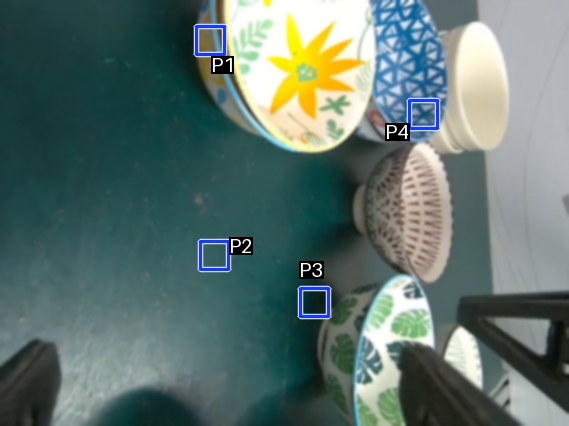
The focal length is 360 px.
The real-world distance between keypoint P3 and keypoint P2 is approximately 109mm.
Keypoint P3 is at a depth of 299mm.
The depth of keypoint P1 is 158mm.
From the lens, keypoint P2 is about 222mm away.
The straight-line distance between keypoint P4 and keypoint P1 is 207mm.
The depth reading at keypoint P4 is 305mm.
